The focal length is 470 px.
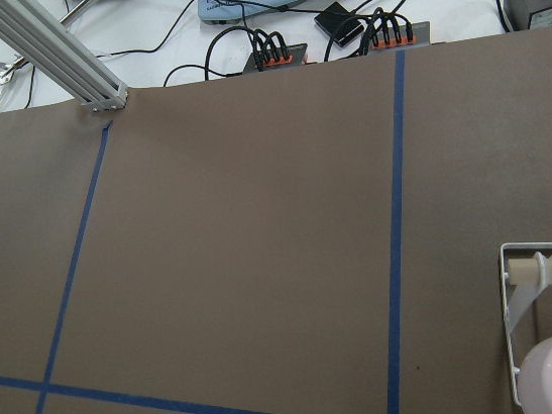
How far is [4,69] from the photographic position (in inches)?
38.59

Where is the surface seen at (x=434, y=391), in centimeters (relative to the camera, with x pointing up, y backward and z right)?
(-15.6, -39.6, 13.4)

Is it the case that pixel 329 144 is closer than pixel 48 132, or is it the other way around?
pixel 329 144

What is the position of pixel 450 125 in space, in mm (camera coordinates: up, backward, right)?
(83, -478, 177)

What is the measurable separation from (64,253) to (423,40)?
0.543m

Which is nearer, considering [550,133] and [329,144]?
[550,133]

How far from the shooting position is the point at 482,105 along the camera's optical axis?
0.473 meters

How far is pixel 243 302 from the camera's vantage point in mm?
487

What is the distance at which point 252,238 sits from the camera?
0.510 metres

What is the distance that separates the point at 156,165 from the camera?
59.8 centimetres

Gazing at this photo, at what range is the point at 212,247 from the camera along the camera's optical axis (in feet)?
1.722

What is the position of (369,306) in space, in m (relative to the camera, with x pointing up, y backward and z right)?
(-0.094, -0.441, 0.088)

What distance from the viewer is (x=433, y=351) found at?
0.407 m

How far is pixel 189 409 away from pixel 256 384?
0.076 m

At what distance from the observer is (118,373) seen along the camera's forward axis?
509 mm

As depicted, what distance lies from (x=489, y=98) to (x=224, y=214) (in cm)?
30.5

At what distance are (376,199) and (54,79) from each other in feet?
1.435

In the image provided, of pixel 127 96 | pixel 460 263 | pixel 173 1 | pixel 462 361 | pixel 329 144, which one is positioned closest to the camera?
pixel 462 361

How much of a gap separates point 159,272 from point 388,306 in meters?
0.260

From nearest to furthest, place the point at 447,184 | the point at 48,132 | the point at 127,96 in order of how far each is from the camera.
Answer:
the point at 447,184 → the point at 127,96 → the point at 48,132

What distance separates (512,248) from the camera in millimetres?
414

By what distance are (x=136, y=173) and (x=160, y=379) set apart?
26.0 cm

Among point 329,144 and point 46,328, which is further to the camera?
point 46,328
